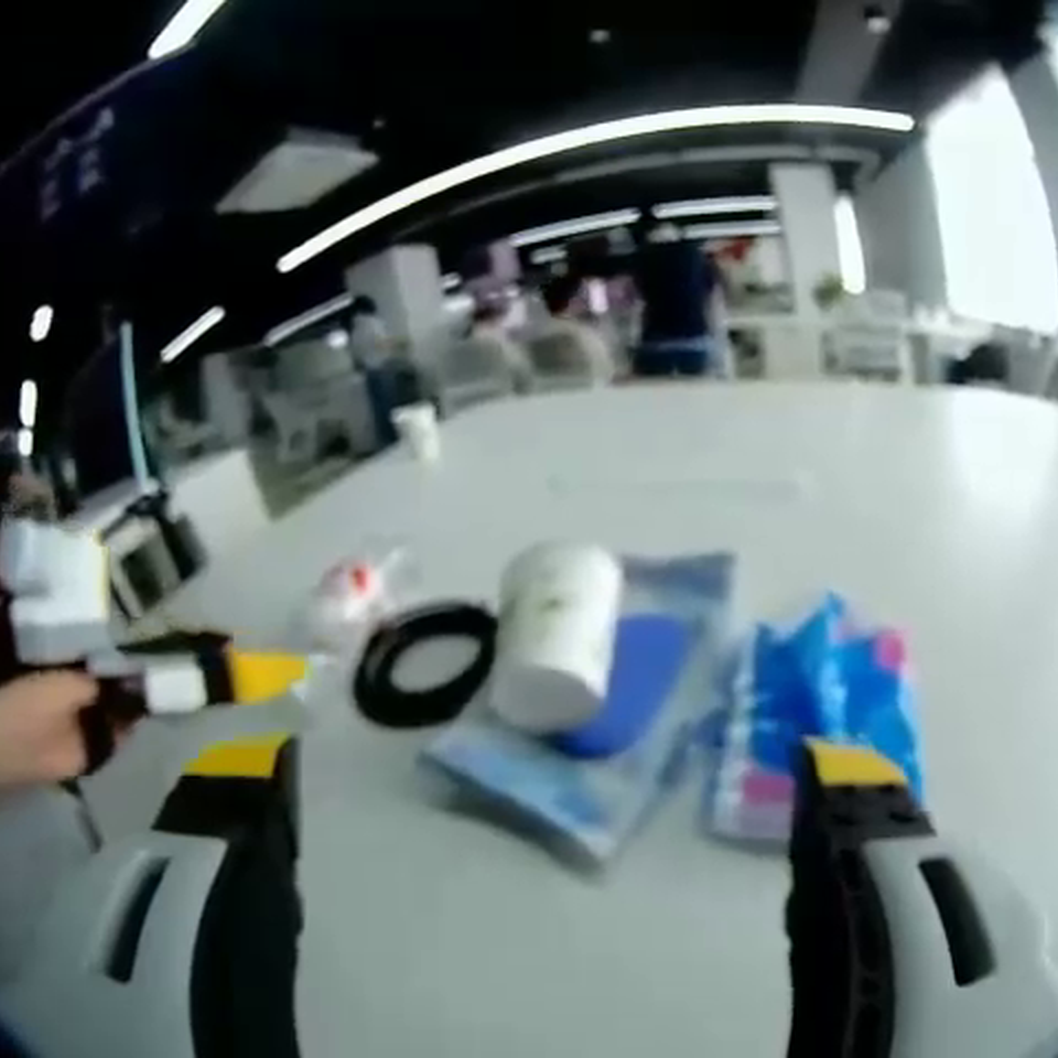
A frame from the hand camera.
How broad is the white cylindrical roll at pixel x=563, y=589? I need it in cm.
5.6 cm.

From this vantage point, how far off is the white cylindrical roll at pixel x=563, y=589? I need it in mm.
227 mm.

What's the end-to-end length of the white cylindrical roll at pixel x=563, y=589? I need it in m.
0.097 m.

